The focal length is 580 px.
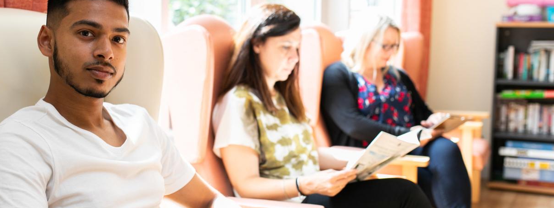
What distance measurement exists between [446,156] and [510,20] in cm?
207

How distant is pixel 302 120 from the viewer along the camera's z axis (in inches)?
76.4

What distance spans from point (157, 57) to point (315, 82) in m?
1.14

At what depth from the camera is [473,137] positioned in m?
3.52

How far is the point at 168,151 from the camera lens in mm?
1246

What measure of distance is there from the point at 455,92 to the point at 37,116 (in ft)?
12.8

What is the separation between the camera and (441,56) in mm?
4436

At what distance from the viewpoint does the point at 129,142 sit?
3.53 ft

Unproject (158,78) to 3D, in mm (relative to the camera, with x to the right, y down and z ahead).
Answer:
(-279, -61, 1342)

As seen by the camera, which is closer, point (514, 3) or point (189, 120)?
point (189, 120)

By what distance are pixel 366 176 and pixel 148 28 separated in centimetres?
77

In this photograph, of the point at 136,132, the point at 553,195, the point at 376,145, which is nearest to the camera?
the point at 136,132

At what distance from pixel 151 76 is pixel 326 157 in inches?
37.8

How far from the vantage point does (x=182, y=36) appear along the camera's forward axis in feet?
5.40

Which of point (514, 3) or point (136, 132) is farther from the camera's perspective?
point (514, 3)

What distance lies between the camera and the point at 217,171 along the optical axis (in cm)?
174

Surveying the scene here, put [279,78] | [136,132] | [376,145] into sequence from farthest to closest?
[279,78]
[376,145]
[136,132]

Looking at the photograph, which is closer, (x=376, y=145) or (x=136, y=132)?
(x=136, y=132)

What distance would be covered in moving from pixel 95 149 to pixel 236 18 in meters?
1.92

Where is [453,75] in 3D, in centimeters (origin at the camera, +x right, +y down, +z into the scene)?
(135, -22, 443)

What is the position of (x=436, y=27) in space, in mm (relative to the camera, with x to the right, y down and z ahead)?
(1217, -584, 4417)

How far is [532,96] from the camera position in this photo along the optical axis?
3.97 m

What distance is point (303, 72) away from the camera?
2.40 meters
